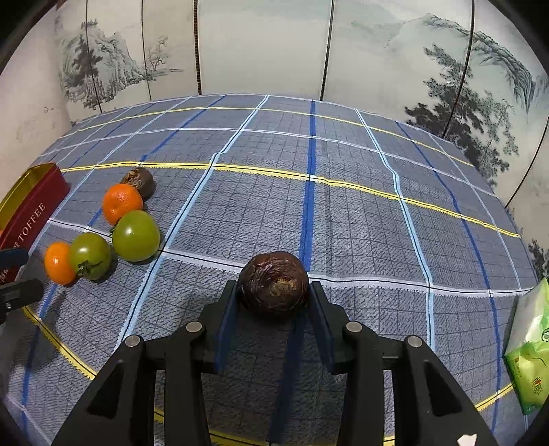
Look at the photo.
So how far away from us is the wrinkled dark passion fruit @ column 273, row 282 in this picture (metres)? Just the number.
0.102

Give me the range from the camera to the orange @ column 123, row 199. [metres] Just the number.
0.136

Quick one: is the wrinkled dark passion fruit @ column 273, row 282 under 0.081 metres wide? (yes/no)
Yes

